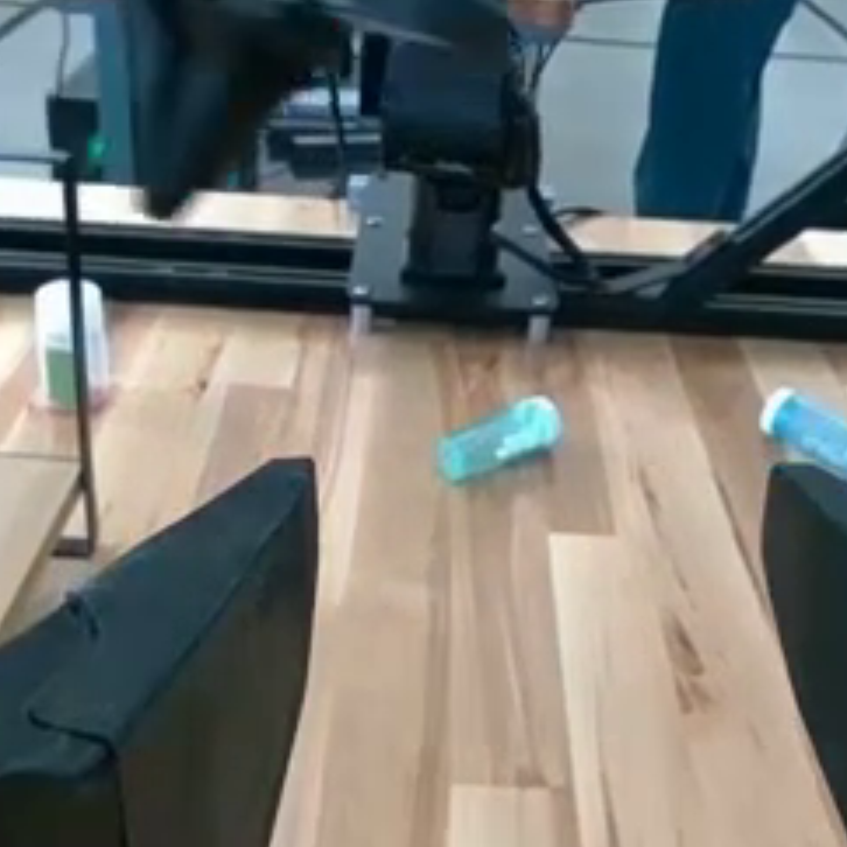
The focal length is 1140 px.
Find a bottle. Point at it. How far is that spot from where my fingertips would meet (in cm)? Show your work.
Where the fingertips would meet: pixel (564, 519), depth ≈ 11.0 cm
Bottle: pixel (516, 435), depth ≈ 56.1 cm
Ahead = object depth − fingertip depth = 56.1 − 11.0 = 45.1 cm
Right of the fingertips ≈ 1.8 cm
Down from the fingertips ≈ 3.8 cm
Straight-line distance = √(ahead² + right² + down²) = √(45.1² + 1.8² + 3.8²) = 45.3 cm
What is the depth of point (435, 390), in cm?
62.9
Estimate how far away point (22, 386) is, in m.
0.60
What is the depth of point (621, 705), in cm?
43.0
